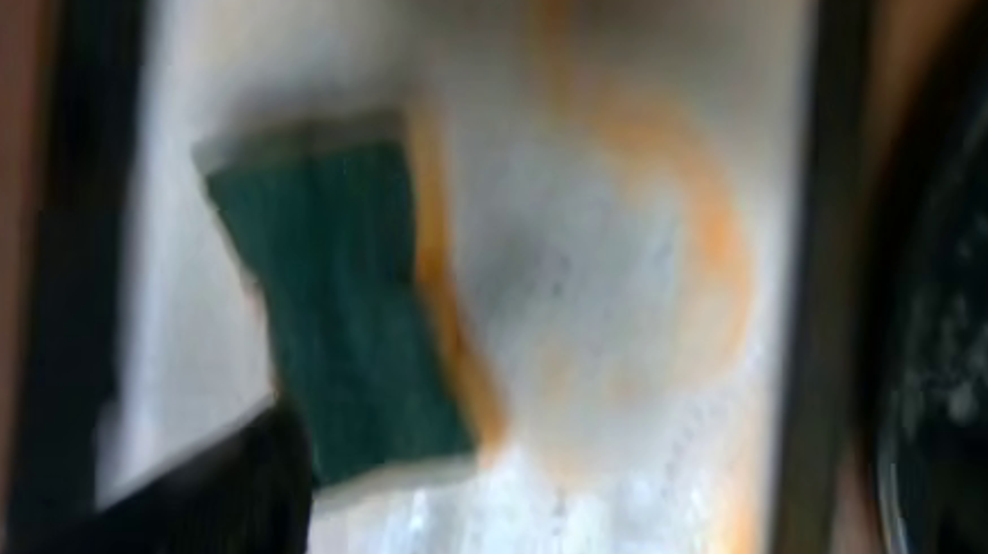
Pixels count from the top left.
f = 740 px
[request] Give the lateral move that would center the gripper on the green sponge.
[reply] left: 69mm
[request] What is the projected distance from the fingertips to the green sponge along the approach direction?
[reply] approx. 85mm
